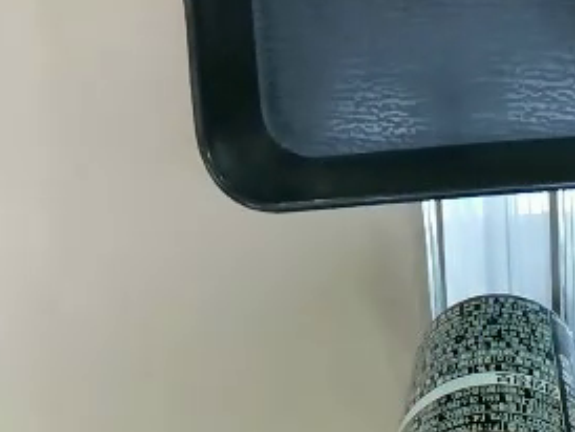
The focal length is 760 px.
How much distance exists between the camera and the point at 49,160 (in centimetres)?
50.8

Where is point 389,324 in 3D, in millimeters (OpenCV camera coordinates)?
(63, 67, 467)

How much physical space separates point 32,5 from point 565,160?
38.6cm

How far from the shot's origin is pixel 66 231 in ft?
1.672

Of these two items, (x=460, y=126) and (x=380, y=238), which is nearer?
(x=460, y=126)

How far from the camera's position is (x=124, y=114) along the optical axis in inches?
19.38

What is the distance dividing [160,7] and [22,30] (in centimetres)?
10.6

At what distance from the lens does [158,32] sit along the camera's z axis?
1.583 feet

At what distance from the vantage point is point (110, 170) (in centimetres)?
49.8

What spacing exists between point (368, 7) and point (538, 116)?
78mm

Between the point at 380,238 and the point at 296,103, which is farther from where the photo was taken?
the point at 380,238

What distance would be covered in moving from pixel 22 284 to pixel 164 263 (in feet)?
0.374

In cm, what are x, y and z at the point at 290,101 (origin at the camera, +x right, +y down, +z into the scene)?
(0.0, -4.5, 30.1)

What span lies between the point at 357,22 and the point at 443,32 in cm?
3.4

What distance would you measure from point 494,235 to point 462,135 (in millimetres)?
170

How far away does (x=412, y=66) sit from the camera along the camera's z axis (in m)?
0.287

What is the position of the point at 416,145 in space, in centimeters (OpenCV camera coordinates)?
(4.9, -2.8, 29.2)

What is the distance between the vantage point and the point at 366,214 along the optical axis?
464 millimetres

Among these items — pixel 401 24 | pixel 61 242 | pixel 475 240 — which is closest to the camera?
pixel 401 24

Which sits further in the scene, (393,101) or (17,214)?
(17,214)

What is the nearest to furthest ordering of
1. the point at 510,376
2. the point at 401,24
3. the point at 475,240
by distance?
1. the point at 510,376
2. the point at 401,24
3. the point at 475,240

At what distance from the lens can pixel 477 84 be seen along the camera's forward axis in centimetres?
28.2

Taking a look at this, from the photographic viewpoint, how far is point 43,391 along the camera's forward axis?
0.527 m
